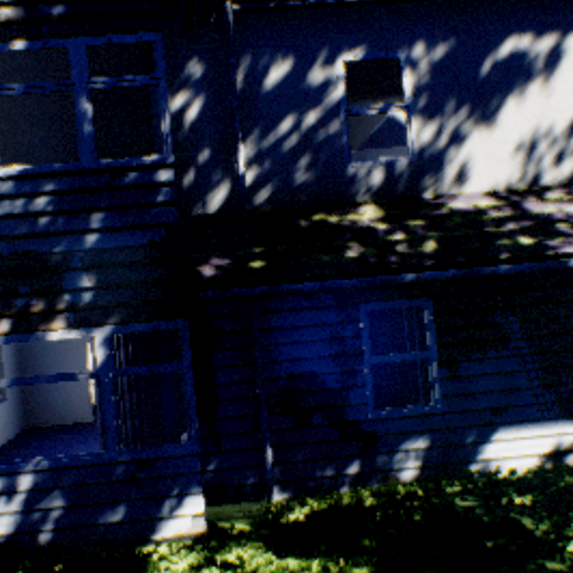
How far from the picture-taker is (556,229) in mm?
9377

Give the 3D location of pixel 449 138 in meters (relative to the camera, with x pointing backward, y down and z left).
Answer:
(-10.13, -2.07, -2.23)

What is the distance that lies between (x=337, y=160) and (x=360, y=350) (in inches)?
105

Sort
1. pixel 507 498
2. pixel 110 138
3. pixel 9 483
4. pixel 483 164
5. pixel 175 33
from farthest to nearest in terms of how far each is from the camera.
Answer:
pixel 110 138
pixel 483 164
pixel 175 33
pixel 507 498
pixel 9 483

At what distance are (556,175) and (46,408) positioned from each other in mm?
14140

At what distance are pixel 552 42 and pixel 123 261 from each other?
6.94 metres

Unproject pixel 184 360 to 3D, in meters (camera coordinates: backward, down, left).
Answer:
(-8.19, 0.90, 1.26)

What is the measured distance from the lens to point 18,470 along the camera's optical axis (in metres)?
7.79

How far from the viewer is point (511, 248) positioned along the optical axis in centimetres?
897

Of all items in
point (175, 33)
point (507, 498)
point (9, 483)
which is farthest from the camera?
point (175, 33)

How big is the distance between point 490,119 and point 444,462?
4.87m

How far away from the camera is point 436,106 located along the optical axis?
1012 centimetres

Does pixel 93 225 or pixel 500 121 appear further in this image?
pixel 500 121

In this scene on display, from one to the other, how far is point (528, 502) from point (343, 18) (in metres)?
6.84

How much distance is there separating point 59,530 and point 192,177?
193 inches

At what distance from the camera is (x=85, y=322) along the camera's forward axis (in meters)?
8.01

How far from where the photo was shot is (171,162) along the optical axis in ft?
27.2

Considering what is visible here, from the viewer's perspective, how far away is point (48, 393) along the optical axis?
1846 centimetres

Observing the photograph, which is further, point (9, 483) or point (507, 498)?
point (507, 498)

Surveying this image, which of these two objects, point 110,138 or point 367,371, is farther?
point 110,138

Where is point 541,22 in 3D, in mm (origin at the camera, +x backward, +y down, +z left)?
(-10452, -3751, -3572)

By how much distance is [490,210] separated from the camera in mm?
9733

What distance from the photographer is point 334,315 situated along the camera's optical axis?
31.9 feet
